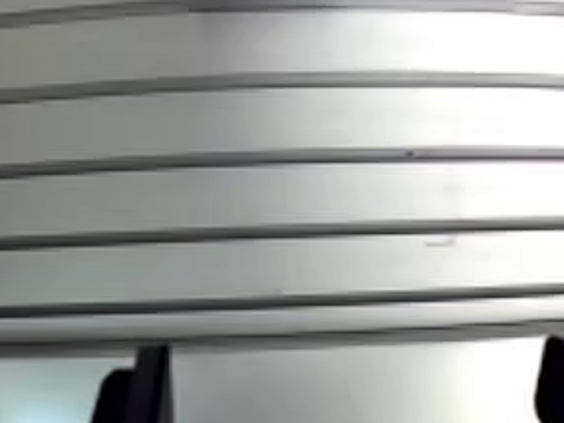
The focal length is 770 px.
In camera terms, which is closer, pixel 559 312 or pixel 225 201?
pixel 225 201

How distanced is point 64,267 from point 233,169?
0.133m

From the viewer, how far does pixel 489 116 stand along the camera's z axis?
1.633 ft

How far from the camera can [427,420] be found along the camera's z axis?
1.784 feet

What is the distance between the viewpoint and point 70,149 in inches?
18.99

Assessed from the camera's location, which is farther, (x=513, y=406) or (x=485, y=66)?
(x=513, y=406)

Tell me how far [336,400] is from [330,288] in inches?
3.24

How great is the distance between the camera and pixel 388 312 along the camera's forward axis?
52.9cm

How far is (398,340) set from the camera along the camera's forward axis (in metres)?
0.528

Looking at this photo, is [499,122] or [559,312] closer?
[499,122]

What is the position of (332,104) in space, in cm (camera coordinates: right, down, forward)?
(3.3, -6.9, 48.8)

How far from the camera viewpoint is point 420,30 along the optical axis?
48.0 cm

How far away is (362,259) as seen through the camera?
1.696 ft

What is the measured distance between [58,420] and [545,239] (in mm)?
373

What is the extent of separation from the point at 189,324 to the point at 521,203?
246mm

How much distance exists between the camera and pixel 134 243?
50.3cm

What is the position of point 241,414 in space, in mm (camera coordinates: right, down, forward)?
(-28, 144, 529)

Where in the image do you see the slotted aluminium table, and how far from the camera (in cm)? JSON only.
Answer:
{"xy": [281, 169], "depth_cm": 49.7}
